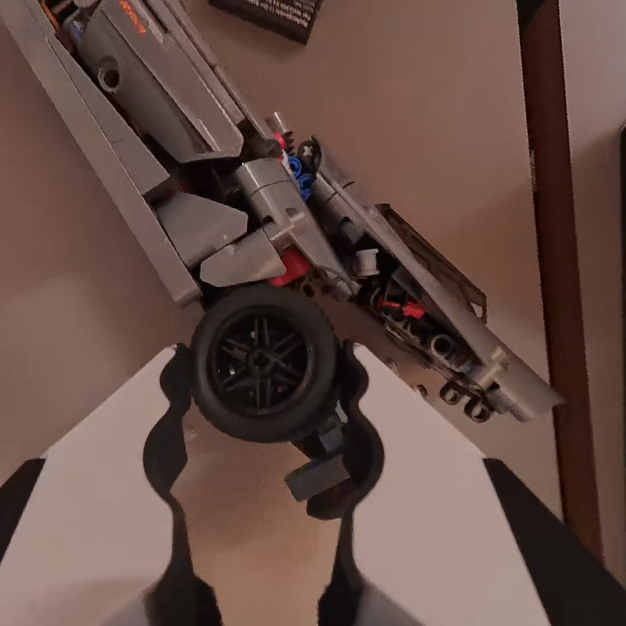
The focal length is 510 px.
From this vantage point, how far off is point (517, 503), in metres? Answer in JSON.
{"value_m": 0.083}
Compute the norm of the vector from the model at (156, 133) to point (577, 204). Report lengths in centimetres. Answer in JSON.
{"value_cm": 22.7}
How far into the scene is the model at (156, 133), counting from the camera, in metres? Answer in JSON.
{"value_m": 0.153}
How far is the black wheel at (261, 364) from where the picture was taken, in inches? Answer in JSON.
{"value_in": 5.6}
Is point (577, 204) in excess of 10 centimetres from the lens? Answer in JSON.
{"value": true}
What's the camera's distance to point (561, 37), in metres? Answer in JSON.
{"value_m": 0.295}
